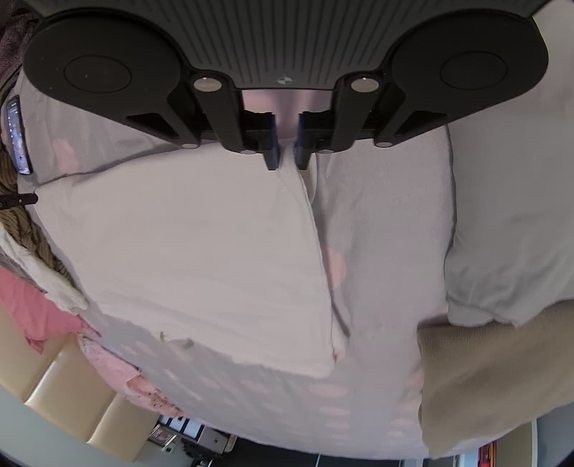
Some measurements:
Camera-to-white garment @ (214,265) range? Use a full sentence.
The white garment @ (214,265) appears at a camera distance of 253 millimetres.

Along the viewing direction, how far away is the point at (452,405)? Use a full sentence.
The point at (452,405) appears at a camera distance of 212 millimetres.

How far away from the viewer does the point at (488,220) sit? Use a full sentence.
The range from the camera to the point at (488,220) is 142 millimetres.

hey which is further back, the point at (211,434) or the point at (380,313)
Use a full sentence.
Between the point at (211,434) and the point at (380,313), the object deeper in the scene is the point at (211,434).

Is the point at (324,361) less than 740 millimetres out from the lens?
yes

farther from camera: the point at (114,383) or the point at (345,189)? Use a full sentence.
Comparing the point at (114,383) with the point at (345,189), the object at greater depth is the point at (114,383).

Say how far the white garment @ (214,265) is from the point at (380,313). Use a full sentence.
The 3D distance between the white garment @ (214,265) and the point at (380,313) comes to 176 millimetres.

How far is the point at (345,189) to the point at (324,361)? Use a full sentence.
From the point at (345,189) to the point at (324,361) it is 228 millimetres.

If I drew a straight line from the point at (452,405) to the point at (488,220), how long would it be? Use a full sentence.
In the real scene, the point at (452,405) and the point at (488,220) are separated by 228 millimetres, point to point.

